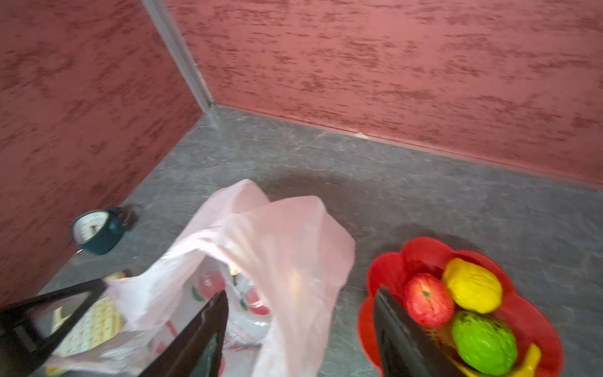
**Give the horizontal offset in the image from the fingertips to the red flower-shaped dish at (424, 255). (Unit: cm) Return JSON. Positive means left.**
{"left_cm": -22.5}

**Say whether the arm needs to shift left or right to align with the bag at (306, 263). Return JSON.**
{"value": "right"}

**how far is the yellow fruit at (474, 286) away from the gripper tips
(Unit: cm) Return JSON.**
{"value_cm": 34.0}

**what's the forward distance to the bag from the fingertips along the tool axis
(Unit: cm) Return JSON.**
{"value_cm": 11.8}

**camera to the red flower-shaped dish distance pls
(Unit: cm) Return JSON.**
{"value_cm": 37.2}

